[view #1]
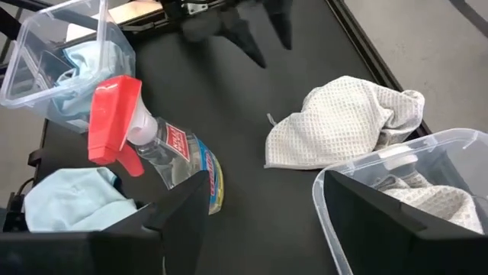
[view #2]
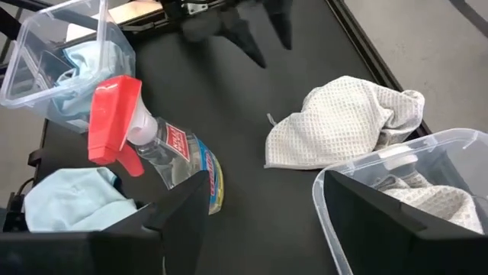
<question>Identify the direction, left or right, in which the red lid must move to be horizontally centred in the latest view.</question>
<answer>right</answer>
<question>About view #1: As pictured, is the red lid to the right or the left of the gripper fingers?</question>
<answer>left</answer>
